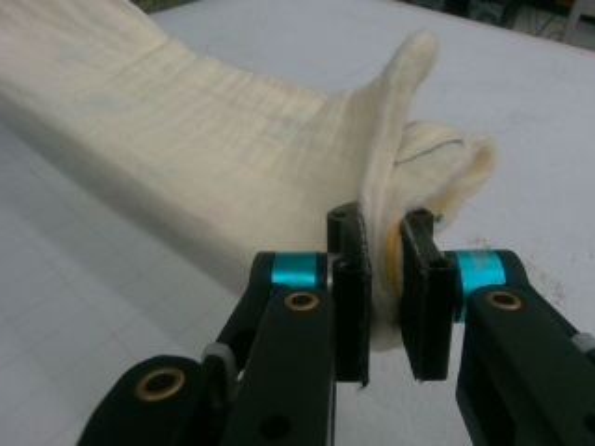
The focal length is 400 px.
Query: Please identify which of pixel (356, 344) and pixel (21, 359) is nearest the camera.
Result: pixel (356, 344)
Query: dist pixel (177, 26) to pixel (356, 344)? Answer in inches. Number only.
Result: 17.0
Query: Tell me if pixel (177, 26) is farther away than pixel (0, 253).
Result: Yes
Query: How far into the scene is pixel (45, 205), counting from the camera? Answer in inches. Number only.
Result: 9.0
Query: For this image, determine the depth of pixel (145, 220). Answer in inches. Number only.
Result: 8.5
